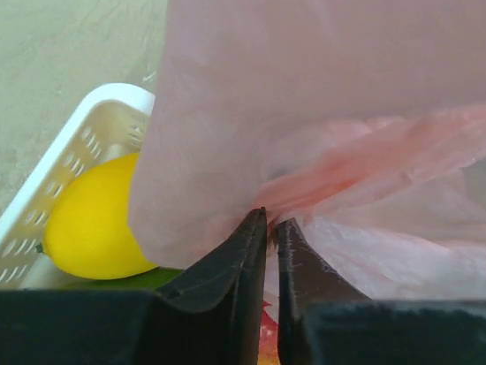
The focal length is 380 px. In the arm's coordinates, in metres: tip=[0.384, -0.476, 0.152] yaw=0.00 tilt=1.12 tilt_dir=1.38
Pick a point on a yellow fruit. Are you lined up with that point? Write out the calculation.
Yellow fruit: at (94, 224)
Going straight down, the gripper lands at: (212, 233)
Offset right in the image ~ -0.069 m
Offset up in the image ~ -0.001 m
Image right, in the arm's axes = (cos(yaw), sin(yaw)) = (cos(0.00), sin(0.00)) = (1.000, 0.000)
Image up, in the arm's axes = (-sin(yaw), cos(yaw)) = (0.000, 1.000)
Move = offset right * image right + offset up * image up = -0.069 * (1.000, 0.000) + (-0.001) * (0.000, 1.000) = (-0.069, -0.001) m
Goal = tip + move = (0.384, -0.476) + (-0.069, -0.001) = (0.315, -0.477) m
Length of the move = sqrt((-0.069)**2 + (-0.001)**2) = 0.069 m
Lined up (within 0.02 m)? 0.069 >= 0.02, so no
